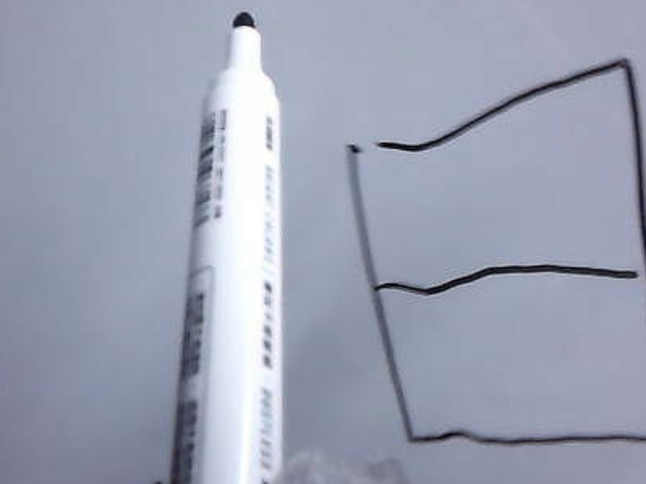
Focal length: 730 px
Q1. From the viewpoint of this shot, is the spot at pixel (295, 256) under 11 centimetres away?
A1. no

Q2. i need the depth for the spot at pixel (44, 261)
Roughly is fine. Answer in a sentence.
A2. Measured from the camera, the spot at pixel (44, 261) is 34 centimetres away.

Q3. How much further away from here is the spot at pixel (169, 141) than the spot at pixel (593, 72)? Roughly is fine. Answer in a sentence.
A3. Behind the spot at pixel (593, 72), at a greater camera distance, sits the spot at pixel (169, 141), by 7 centimetres.

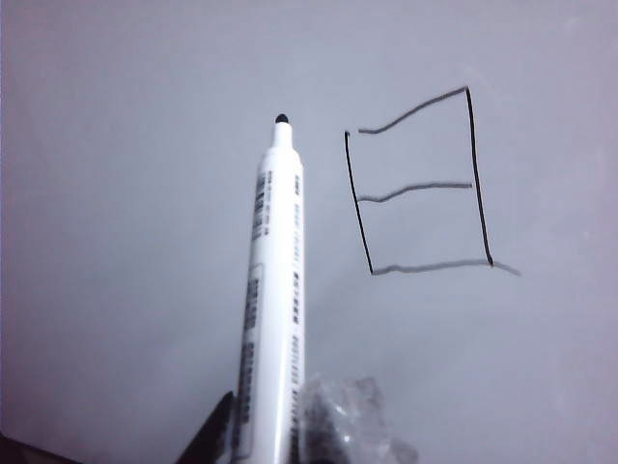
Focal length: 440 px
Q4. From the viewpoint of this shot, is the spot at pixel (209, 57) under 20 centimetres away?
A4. no

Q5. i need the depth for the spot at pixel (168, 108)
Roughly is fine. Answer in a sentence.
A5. Measured from the camera, the spot at pixel (168, 108) is 39 centimetres away.

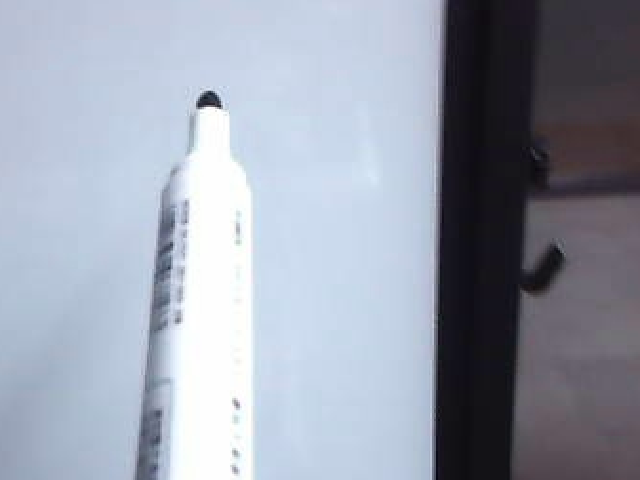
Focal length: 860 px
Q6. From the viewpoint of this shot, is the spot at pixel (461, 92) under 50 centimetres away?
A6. yes

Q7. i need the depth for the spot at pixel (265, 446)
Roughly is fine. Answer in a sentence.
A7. Measured from the camera, the spot at pixel (265, 446) is 46 centimetres away.

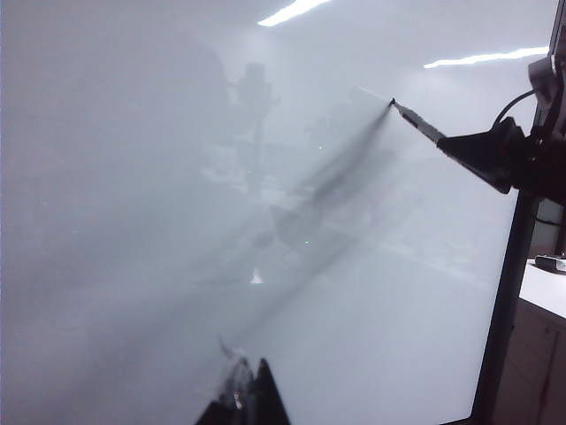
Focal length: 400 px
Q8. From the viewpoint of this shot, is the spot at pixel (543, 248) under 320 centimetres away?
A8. yes

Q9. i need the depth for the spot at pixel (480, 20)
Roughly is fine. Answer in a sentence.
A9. Measured from the camera, the spot at pixel (480, 20) is 55 centimetres away.

